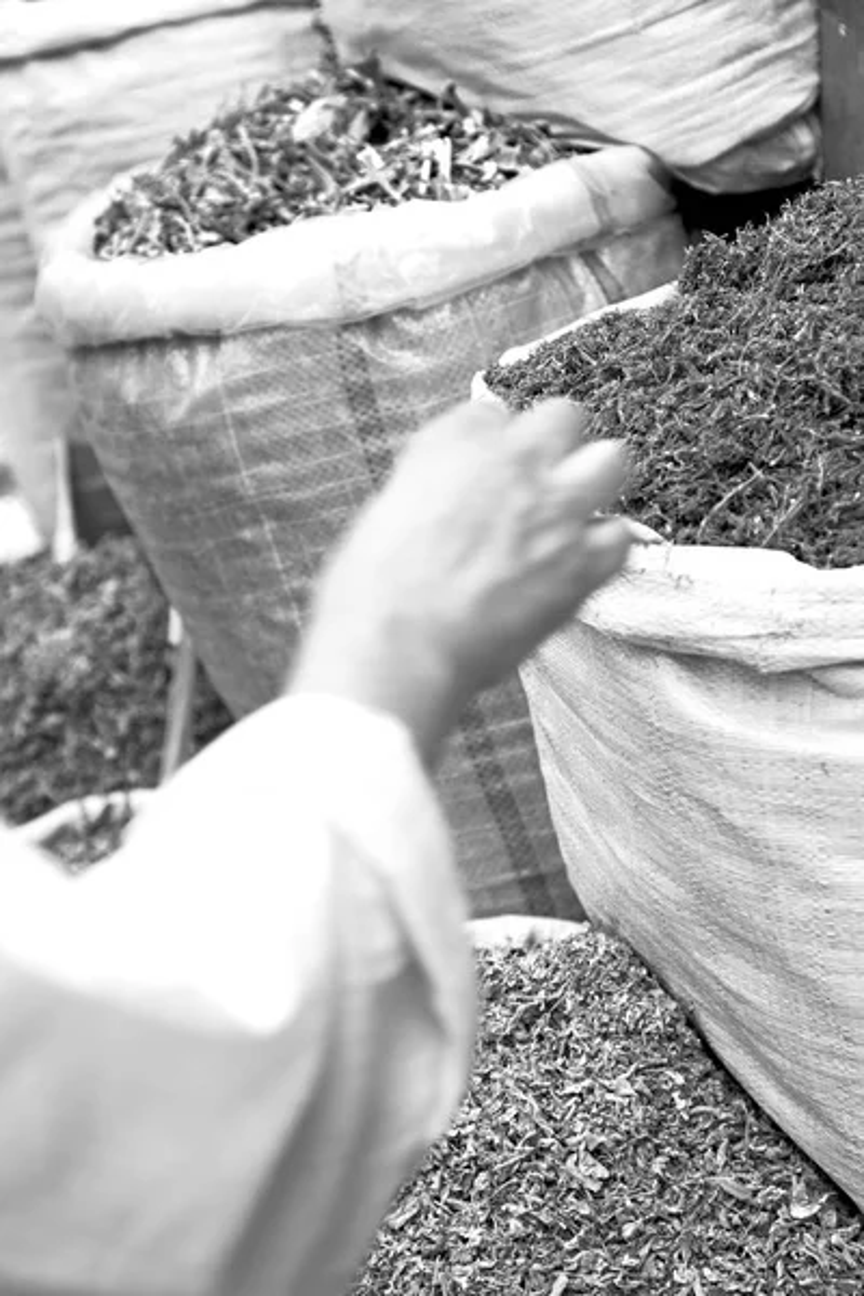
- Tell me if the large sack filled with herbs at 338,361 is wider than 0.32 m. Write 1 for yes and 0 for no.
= 1
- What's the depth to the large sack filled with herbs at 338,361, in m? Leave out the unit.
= 2.23
